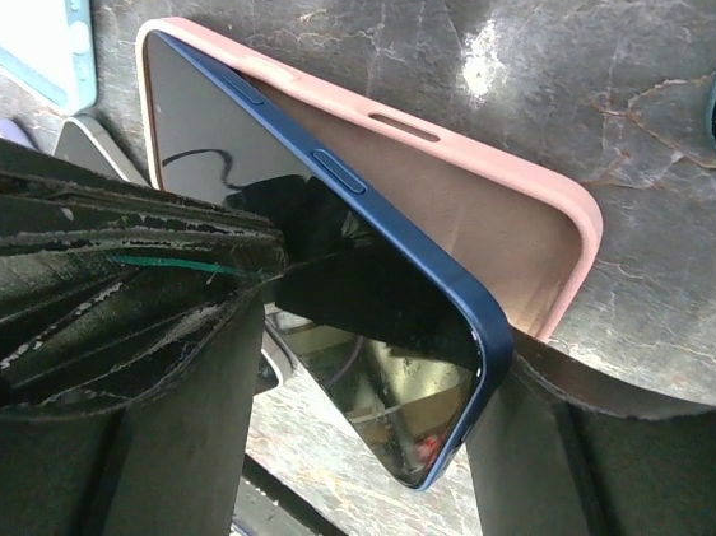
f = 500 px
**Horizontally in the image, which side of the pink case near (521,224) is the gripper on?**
left

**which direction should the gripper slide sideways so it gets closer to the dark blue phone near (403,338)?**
right

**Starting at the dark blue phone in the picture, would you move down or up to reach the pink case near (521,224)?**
up

